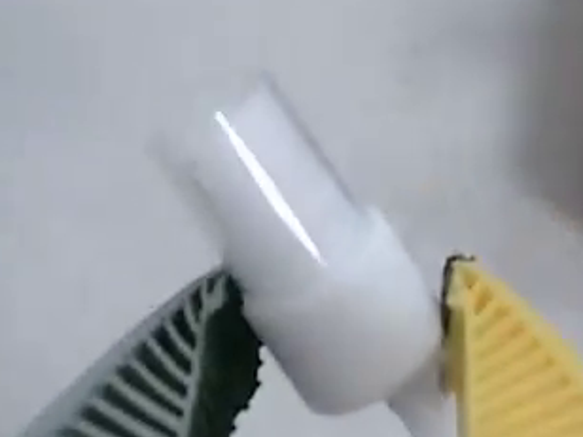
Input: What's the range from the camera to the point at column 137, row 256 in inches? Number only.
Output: 13.3
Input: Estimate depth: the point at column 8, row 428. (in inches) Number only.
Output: 13.4
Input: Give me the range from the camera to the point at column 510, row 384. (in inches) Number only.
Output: 4.1
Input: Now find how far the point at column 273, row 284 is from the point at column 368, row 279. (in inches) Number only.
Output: 0.5
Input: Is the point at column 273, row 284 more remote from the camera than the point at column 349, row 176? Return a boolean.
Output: false
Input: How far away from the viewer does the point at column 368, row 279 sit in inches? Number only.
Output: 4.7
